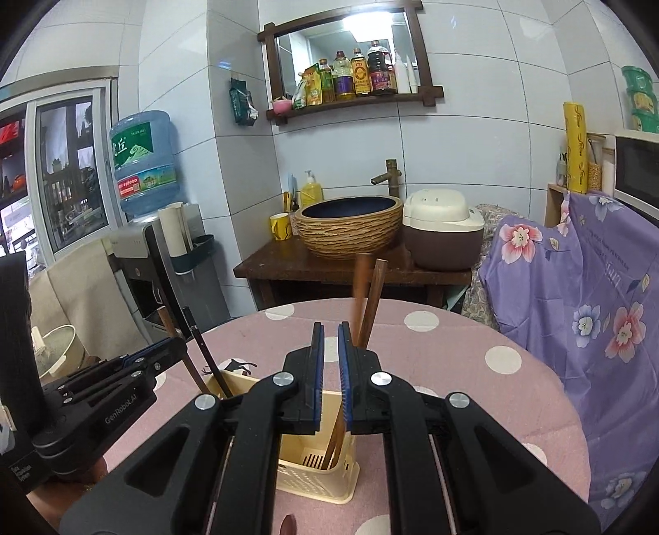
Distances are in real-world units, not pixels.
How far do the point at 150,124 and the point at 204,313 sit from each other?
2.546ft

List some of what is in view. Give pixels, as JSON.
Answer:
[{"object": "holder", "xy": [317, 465]}]

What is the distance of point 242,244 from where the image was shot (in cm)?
93.7

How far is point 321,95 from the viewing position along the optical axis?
2.816ft

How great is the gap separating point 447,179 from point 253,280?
909 millimetres

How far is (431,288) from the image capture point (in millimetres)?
698

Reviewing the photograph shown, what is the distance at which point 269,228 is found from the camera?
110.0cm

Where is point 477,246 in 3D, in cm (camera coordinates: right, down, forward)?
(39.0, -5.2, 59.3)

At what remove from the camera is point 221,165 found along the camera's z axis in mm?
792

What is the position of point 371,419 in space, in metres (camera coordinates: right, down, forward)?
(0.012, 0.045, 0.063)

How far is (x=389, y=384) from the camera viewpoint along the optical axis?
73 mm

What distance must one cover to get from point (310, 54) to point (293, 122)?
365mm

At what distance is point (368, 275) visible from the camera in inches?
6.25

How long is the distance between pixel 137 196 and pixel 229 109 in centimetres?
47.3

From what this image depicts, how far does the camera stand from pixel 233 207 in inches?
34.59

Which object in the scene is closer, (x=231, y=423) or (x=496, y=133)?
(x=231, y=423)

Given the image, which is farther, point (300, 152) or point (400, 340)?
point (300, 152)

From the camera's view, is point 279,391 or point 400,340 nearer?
point 279,391
